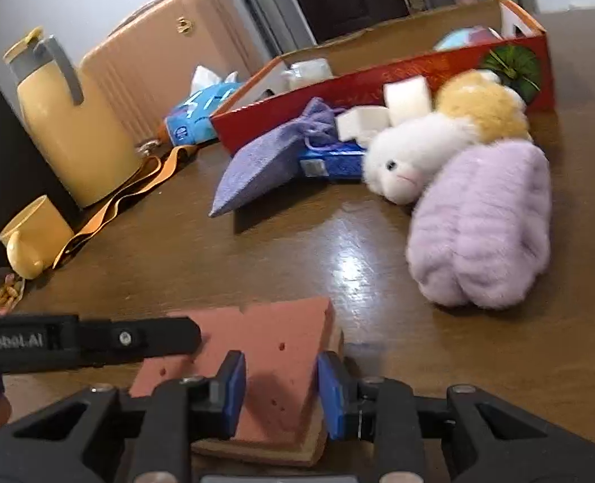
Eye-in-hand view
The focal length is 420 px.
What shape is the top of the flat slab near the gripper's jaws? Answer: Roughly rectangular
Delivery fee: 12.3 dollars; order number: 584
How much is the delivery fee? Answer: 12.3 dollars
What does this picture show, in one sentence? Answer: A gripper reaches toward a reddish-pink slab on a brown table, with plush items, a purple pouch, an open box, a jug and a mug further back.
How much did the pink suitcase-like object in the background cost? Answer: I can't tell its price from the photo.
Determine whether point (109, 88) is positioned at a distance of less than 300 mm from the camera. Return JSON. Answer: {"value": false}
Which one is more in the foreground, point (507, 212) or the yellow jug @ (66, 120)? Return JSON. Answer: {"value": "point (507, 212)"}
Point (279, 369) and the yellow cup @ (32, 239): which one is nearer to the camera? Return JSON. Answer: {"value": "point (279, 369)"}
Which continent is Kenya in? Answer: Africa
